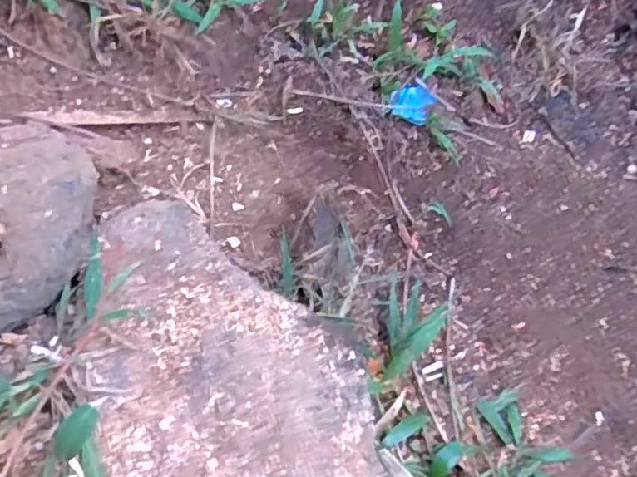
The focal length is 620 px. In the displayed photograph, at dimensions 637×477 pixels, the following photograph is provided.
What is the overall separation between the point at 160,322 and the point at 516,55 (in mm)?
894

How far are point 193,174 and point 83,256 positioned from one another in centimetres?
19.4

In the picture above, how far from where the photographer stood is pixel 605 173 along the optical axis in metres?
1.086

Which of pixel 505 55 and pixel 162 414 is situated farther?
pixel 505 55

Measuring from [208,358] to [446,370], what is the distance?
1.142 feet

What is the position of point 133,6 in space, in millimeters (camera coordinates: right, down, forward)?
(-225, -283, 759)

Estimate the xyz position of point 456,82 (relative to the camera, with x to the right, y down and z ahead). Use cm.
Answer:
(22.6, -25.4, 101.7)

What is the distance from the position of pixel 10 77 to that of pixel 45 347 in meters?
0.307

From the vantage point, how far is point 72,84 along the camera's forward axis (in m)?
0.685

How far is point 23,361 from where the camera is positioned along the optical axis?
49.4cm

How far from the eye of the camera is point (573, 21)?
124.7 cm

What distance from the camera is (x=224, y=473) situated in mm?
455

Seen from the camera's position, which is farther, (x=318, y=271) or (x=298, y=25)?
(x=298, y=25)

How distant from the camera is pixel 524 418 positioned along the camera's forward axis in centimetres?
73.3

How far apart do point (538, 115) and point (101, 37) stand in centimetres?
73.9

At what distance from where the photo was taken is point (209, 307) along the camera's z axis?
0.522 metres

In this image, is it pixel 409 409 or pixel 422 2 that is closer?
pixel 409 409

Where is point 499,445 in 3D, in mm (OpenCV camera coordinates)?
(206, 237, 711)

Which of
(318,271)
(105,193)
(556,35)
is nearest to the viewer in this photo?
(105,193)

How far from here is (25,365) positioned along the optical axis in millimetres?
492

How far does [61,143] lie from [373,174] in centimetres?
41.5

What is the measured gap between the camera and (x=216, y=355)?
0.500m

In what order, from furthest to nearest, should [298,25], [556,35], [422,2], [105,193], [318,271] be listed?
[556,35], [422,2], [298,25], [318,271], [105,193]
